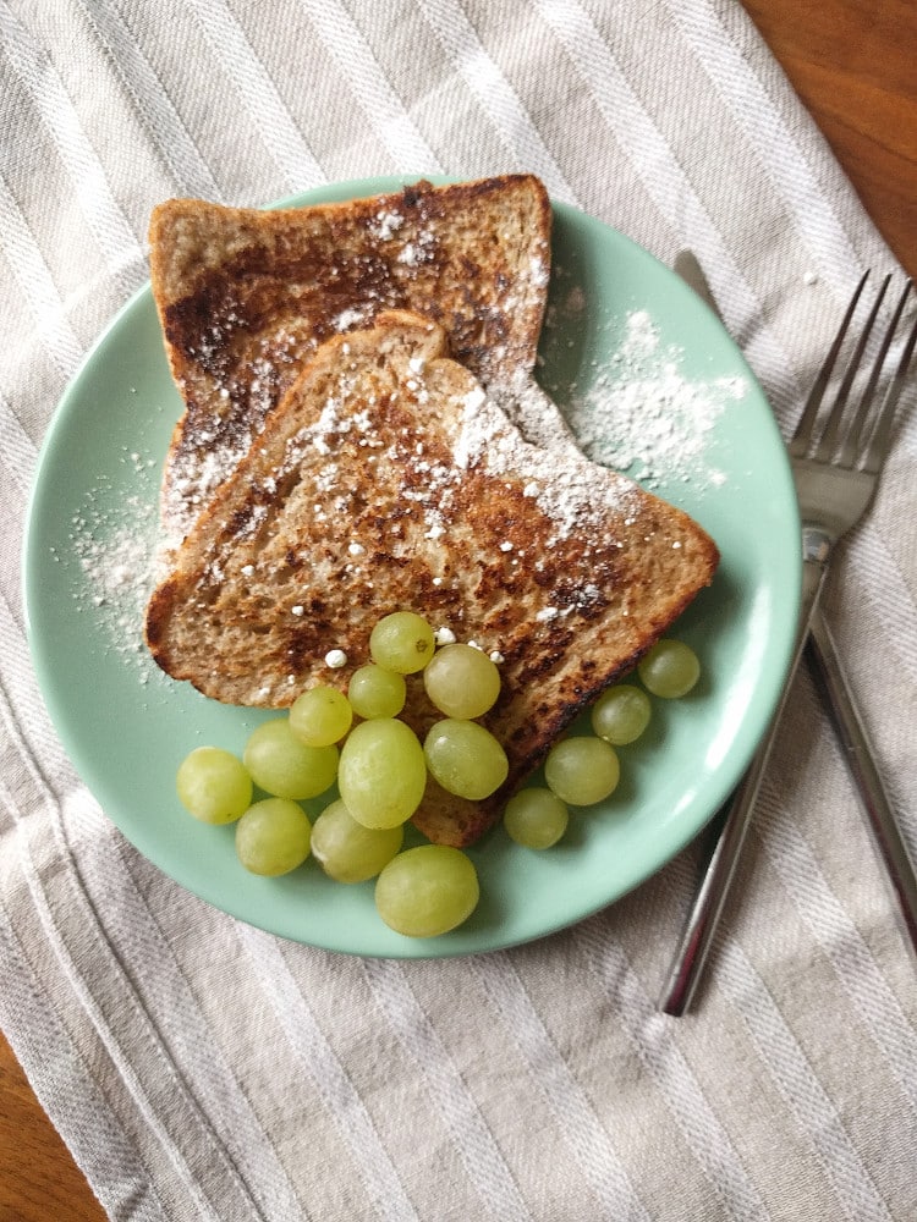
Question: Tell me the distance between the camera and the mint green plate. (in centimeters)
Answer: 36.4 centimetres

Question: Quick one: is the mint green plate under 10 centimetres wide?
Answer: no

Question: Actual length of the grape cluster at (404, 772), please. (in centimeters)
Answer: 13.3 centimetres

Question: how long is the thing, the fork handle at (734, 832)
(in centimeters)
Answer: 13.2 centimetres

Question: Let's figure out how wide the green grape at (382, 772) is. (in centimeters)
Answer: 2.2 centimetres

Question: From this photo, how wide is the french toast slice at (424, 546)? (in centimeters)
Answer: 12.9 centimetres

